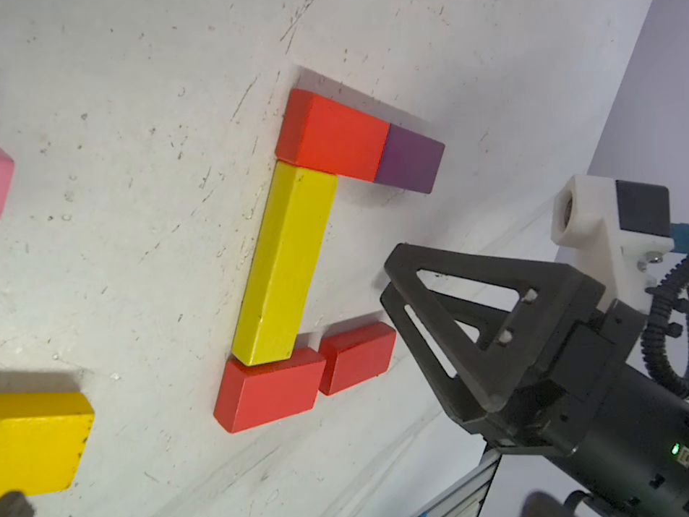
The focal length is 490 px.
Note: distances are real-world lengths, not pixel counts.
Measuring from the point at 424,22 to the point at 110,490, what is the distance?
26.2cm

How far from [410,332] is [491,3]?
19.4 cm

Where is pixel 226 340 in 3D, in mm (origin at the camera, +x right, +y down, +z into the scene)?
(-58, 36, 228)

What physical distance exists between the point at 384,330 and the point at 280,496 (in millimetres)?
120

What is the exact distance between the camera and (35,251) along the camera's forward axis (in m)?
0.15

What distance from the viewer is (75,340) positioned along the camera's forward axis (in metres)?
0.17

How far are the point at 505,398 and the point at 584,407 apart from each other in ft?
0.10

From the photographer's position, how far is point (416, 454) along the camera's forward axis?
47.6 cm

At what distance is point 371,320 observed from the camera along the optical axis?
0.33 metres

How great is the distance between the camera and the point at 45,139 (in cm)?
13.8

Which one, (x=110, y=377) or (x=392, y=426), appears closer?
(x=110, y=377)

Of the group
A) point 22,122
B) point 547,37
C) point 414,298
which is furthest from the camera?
point 547,37

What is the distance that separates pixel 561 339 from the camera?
21.8 centimetres

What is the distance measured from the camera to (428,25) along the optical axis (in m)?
0.27

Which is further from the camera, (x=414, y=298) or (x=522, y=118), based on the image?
(x=522, y=118)

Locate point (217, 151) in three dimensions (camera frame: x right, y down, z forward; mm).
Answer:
(-51, -40, 188)

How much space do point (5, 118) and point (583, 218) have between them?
264mm

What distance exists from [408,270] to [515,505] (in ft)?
1.98

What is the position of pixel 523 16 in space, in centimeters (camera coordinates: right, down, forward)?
(11.7, -15.3, 34.3)

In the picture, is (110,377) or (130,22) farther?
(110,377)

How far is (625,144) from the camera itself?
598mm

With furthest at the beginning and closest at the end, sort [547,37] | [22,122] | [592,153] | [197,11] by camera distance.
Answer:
[592,153]
[547,37]
[197,11]
[22,122]

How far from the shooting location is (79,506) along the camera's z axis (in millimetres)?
194
